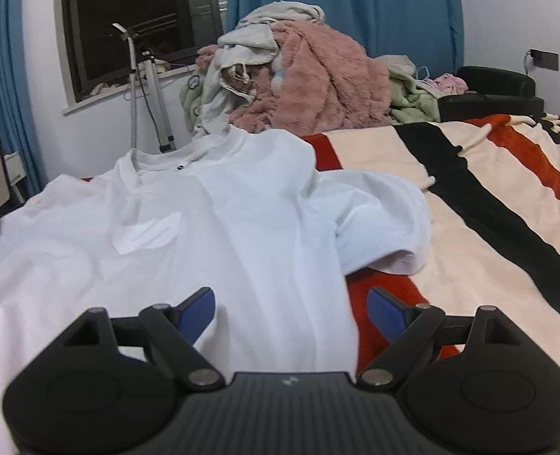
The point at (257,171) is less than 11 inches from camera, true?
No
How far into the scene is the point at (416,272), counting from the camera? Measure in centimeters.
22.3 centimeters
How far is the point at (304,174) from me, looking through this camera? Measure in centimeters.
32.5 centimeters
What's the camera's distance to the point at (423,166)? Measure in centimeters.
36.7 centimeters
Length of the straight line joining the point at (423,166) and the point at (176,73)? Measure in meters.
1.330 meters
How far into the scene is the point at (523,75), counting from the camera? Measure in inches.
37.1 inches
